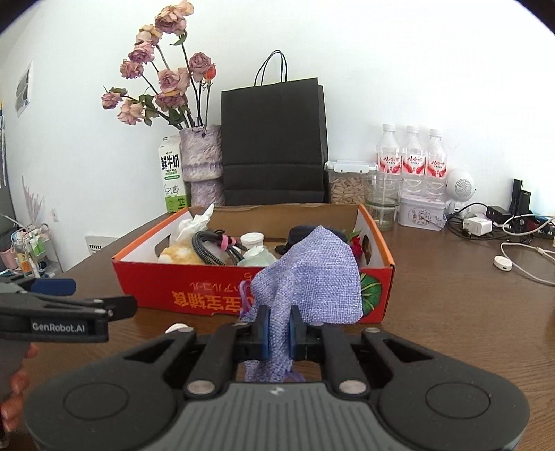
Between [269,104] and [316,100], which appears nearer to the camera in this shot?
[316,100]

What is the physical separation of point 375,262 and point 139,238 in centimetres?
31.7

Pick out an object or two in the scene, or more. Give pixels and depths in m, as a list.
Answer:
- purple cloth pouch (312, 274): 0.148 m
- red cardboard box (194, 295): 0.273 m

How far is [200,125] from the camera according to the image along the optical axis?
586mm

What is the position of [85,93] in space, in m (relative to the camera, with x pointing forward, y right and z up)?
(0.756, -0.879, 0.713)

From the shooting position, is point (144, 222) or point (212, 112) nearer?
point (212, 112)

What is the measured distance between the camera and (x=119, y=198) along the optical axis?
923 millimetres

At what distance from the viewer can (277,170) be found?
22.95 inches

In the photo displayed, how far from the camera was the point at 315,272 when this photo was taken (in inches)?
5.85

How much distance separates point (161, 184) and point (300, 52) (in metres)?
0.629

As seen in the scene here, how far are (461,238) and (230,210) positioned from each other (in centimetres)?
48.0

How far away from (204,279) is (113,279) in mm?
237

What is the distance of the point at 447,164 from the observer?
0.543 meters

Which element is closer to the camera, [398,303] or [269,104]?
[398,303]

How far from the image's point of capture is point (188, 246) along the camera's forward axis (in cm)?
33.2

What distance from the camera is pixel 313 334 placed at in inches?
3.83

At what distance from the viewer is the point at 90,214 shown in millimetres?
1031

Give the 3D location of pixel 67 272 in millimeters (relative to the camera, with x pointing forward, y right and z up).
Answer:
(410, -449, -47)
